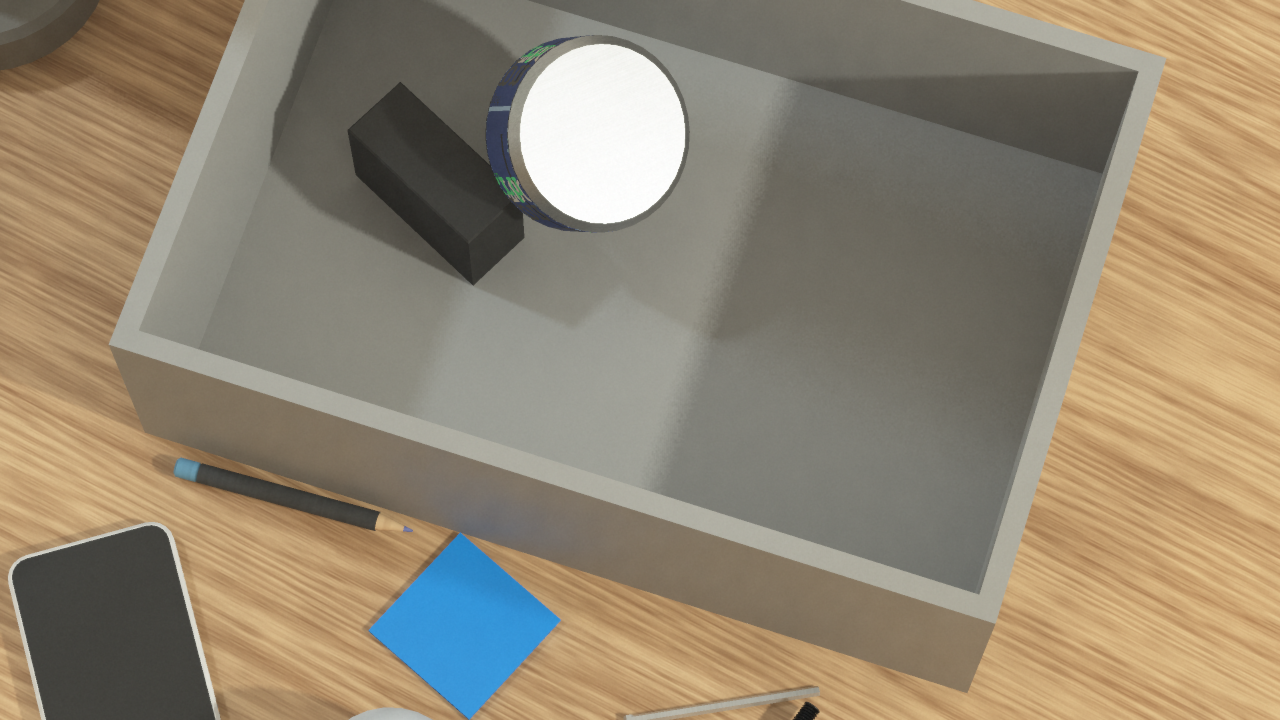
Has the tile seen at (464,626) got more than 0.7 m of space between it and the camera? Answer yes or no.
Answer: Yes.
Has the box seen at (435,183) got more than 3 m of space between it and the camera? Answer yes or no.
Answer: No.
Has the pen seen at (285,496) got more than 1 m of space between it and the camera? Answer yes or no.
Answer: Yes.
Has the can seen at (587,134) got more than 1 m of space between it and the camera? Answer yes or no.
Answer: Yes.
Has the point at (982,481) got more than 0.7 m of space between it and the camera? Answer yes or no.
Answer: Yes.
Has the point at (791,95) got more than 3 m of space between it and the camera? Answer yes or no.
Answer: No.
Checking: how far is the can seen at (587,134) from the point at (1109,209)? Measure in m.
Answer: Approximately 0.2 m.
